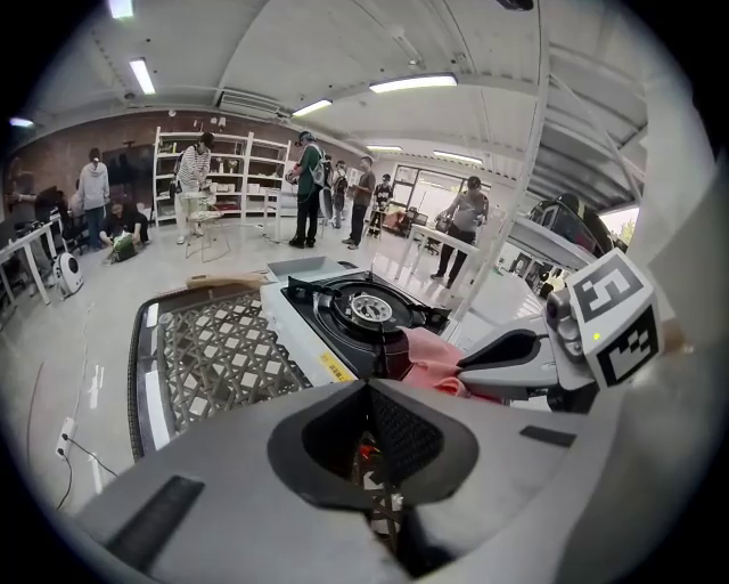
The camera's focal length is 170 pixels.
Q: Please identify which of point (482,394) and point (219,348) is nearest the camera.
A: point (482,394)
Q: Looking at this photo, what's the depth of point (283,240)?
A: 262.6 cm
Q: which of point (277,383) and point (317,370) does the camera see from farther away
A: point (277,383)
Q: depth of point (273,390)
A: 20.8 cm
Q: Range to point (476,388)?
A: 14.1 cm
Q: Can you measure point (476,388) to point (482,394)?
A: 1.1 cm
